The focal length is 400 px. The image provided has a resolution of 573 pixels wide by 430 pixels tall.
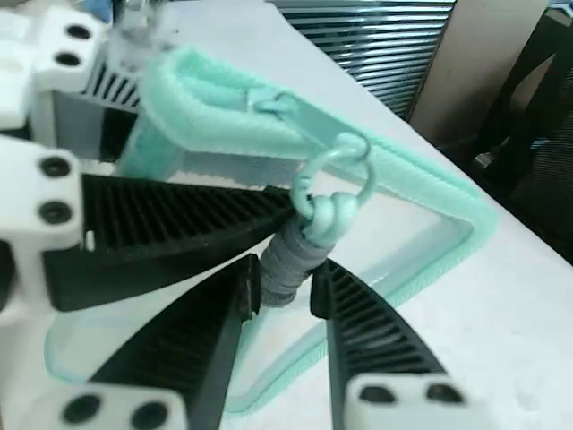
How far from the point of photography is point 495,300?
0.386 metres

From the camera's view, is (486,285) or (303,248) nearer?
(303,248)

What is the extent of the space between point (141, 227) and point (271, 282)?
0.145ft

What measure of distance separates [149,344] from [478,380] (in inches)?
12.24

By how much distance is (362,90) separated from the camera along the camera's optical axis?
0.616 meters

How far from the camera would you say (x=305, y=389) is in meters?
0.285

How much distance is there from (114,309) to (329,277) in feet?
0.722

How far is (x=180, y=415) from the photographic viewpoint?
0.237 ft

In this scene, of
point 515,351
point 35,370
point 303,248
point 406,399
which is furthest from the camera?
point 515,351

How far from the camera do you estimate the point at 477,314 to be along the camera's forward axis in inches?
14.54

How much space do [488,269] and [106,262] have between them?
1.336ft

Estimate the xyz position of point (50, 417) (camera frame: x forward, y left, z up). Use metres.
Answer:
(0.067, 0.041, -0.034)

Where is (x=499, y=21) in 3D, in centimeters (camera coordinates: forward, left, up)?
(116.5, -59.0, 55.9)

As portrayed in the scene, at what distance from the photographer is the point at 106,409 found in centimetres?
7.0

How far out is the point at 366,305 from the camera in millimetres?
111

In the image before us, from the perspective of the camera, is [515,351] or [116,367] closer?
[116,367]

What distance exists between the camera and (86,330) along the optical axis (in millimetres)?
272

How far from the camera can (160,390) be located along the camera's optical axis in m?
0.079

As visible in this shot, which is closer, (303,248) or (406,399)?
(406,399)

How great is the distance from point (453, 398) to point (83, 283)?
0.078 meters

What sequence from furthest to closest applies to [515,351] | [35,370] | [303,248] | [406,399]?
[515,351]
[35,370]
[303,248]
[406,399]

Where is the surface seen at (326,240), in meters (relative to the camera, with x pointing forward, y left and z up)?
(0.120, -0.009, -0.008)

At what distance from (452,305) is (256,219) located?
30.9cm
